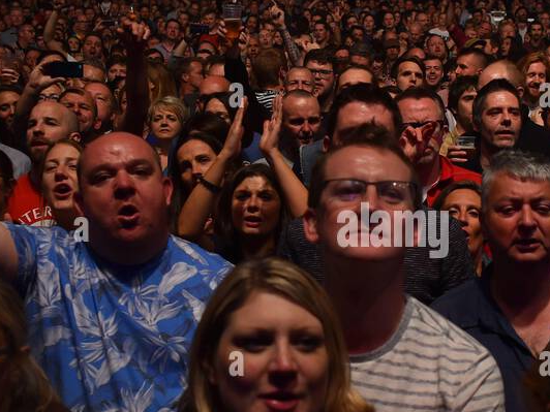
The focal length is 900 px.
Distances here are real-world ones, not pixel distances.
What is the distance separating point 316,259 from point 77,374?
86cm

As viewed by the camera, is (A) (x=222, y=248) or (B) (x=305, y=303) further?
(A) (x=222, y=248)

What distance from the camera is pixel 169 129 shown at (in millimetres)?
4406

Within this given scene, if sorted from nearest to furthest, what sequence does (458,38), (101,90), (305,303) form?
1. (305,303)
2. (101,90)
3. (458,38)

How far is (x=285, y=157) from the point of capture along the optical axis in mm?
4177

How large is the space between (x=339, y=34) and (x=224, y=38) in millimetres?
3244

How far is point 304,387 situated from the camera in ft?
5.08

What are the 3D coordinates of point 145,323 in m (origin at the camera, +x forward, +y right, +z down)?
(2.24, -0.31, 0.29)

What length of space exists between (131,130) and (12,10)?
9.94m

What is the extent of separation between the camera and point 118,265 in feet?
7.68

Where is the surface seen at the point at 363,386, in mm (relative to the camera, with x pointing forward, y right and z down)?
(1847, 183, 376)

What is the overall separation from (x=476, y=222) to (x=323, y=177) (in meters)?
1.03

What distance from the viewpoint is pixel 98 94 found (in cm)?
469

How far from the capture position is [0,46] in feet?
24.7

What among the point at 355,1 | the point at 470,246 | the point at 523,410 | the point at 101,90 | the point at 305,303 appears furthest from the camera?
the point at 355,1

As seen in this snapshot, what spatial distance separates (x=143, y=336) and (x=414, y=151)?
149 centimetres

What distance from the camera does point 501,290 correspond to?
2.20m

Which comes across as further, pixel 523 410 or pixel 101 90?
pixel 101 90

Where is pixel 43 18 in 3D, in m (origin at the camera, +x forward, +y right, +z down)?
(12.77, -3.02, -2.48)

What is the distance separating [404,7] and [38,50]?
229 inches

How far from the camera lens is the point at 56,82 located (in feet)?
13.4

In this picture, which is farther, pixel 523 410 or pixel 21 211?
pixel 21 211

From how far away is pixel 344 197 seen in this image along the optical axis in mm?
1999
